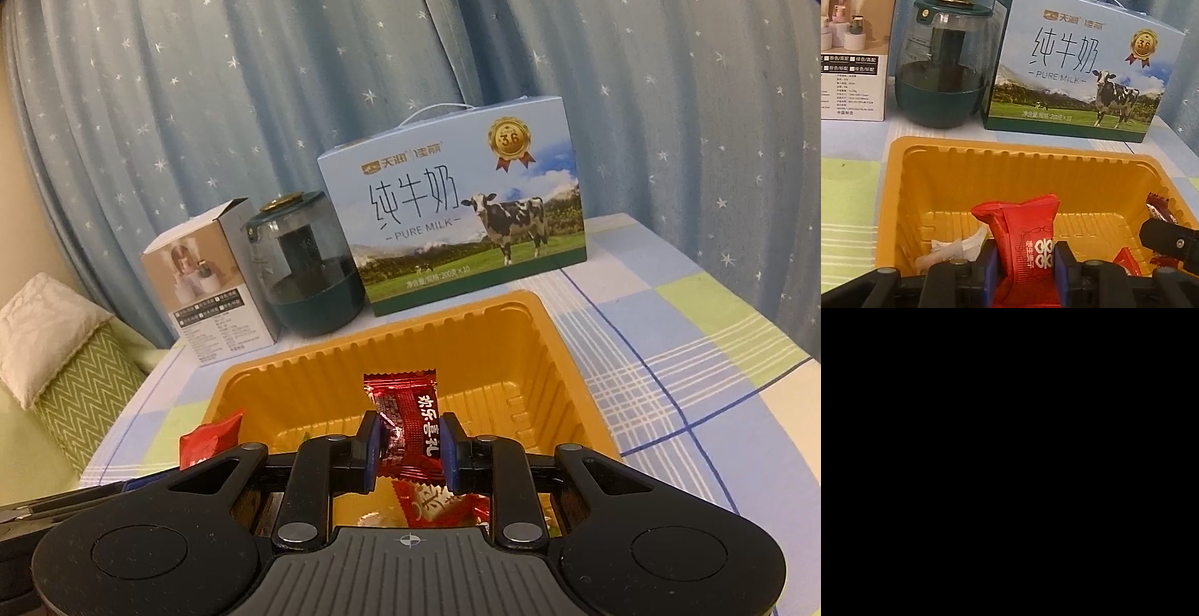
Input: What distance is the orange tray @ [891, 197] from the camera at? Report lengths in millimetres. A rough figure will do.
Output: 225 mm
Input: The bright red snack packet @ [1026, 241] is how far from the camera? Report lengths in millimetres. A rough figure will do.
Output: 146 mm
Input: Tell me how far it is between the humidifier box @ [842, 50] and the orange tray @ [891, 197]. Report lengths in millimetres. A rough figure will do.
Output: 243 mm
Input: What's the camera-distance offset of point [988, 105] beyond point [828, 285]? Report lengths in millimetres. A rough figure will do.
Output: 233 mm
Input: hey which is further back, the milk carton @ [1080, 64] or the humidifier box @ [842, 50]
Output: The milk carton
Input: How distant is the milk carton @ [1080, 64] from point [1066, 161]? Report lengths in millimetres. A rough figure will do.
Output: 188 mm
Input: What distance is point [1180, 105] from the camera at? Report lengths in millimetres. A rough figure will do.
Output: 706 mm
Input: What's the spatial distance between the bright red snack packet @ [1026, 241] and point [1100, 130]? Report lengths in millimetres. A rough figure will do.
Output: 397 mm
